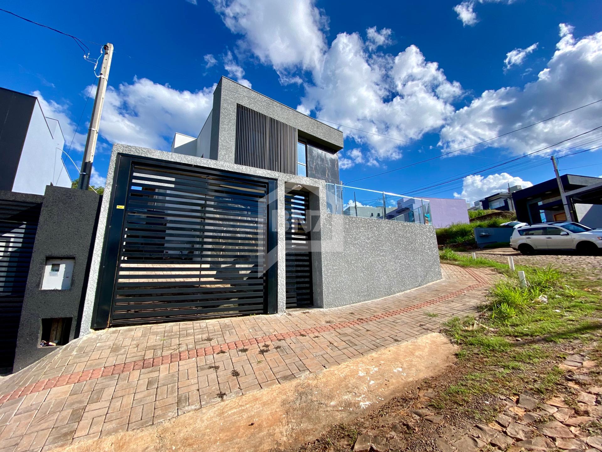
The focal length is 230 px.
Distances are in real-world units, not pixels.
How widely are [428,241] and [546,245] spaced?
26.7 feet

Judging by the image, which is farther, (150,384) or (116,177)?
(116,177)

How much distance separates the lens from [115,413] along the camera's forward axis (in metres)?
2.04

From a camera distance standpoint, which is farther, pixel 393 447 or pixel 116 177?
pixel 116 177

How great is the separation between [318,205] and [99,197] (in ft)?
14.0

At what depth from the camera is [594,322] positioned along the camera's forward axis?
3.46 meters

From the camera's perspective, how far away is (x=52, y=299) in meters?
3.27

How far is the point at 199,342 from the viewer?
132 inches

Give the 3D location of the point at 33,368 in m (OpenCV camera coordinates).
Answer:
(-3.29, 1.75, 2.83)

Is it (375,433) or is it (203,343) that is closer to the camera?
(375,433)

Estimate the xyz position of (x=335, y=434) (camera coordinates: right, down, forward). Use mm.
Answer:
(270, 1652, 1824)

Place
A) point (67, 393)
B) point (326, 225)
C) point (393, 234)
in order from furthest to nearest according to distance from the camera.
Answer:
point (393, 234)
point (326, 225)
point (67, 393)

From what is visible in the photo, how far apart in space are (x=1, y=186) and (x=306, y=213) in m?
7.55

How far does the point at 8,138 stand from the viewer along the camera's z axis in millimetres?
6035

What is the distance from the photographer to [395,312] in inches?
194

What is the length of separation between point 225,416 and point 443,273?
9.32 m

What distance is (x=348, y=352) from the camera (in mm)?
3164

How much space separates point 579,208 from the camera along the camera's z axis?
58.3 feet

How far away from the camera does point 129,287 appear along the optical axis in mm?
3822

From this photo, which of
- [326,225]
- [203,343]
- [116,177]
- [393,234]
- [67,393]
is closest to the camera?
[67,393]

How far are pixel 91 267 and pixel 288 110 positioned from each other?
9.47m

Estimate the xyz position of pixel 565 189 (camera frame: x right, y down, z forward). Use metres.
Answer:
(21.58, -2.96, 18.80)

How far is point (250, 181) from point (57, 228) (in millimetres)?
3152
